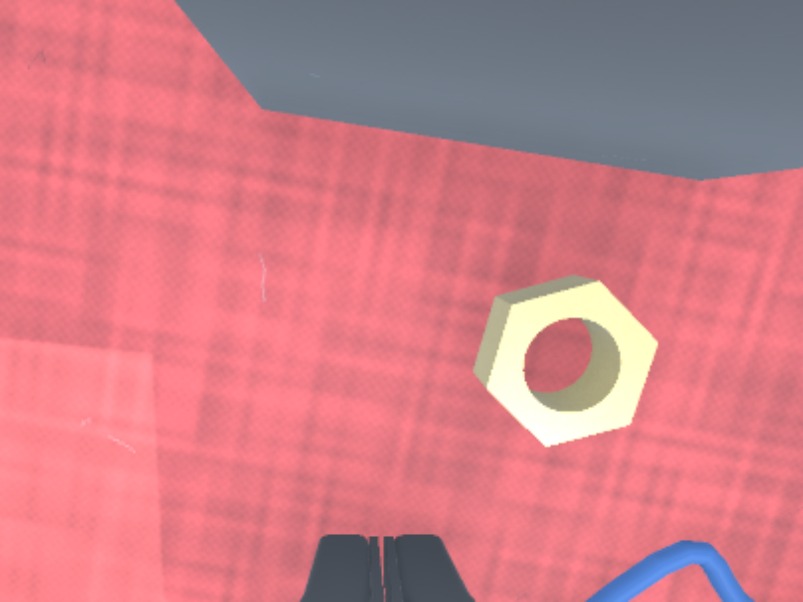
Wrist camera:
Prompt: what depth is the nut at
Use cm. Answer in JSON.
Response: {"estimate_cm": 11.7}

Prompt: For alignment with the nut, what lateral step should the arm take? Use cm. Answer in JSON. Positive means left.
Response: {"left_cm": -3.9}

